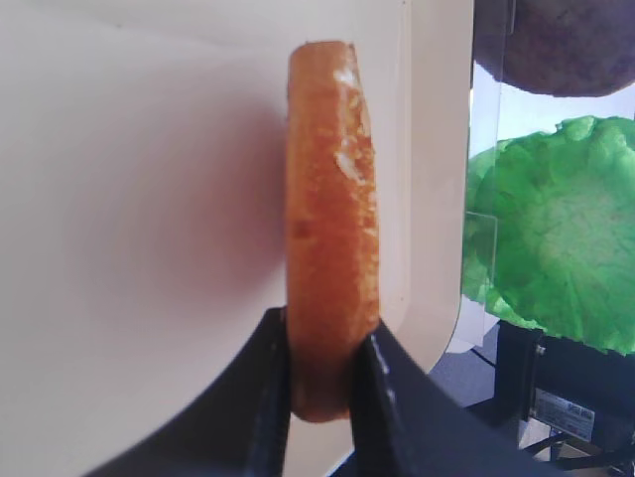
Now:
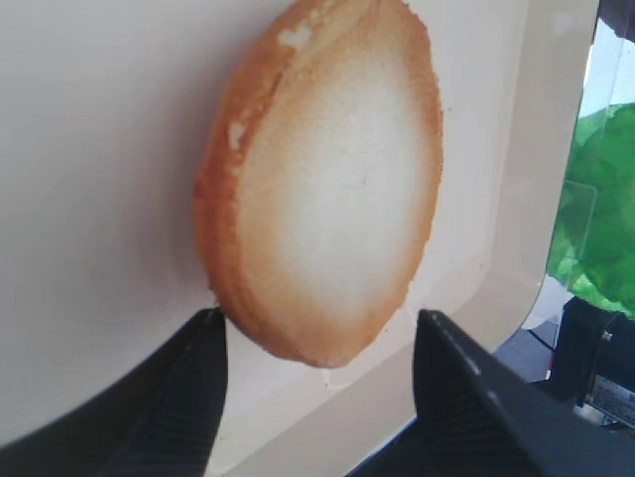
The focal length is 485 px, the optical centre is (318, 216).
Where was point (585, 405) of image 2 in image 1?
[531, 419]
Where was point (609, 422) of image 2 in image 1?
[555, 433]
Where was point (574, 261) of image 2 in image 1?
[491, 285]
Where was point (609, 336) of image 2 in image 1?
[542, 350]
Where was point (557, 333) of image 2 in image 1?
[495, 350]
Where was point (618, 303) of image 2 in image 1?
[533, 321]
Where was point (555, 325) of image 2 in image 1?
[493, 342]
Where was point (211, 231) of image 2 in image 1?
moved
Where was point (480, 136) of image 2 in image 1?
[382, 180]
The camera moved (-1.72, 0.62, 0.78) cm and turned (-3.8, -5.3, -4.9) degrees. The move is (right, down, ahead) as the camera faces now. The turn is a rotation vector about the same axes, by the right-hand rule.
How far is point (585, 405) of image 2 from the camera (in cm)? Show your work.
In image 1: (531, 419)
Lens distortion: small
With the camera's turn undone = (531, 419) rotated by (3.8, 5.3, 4.9) degrees = (563, 410)
Shift in x = 563 - 585 = -22 px
Pixels from centre = 563 - 318 = 245 px
Depth = (focal length · move right - pixels from centre · move ahead) / shift = (485 · (-1.72) - 245 · 0.78) / (-22) = (-834.2 - 191.1) / (-22) = -1025.3 / (-22) = 46.6 cm
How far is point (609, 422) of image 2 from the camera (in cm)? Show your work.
In image 1: (555, 433)
Lens distortion: small
With the camera's turn undone = (555, 433) rotated by (3.8, 5.3, 4.9) degrees = (586, 426)
Shift in x = 586 - 609 = -23 px
Pixels from centre = 586 - 318 = 268 px
Depth = (focal length · move right - pixels from centre · move ahead) / shift = (485 · (-1.72) - 268 · 0.78) / (-23) = (-834.2 - 209.04) / (-23) = -1043.24 / (-23) = 45.4 cm
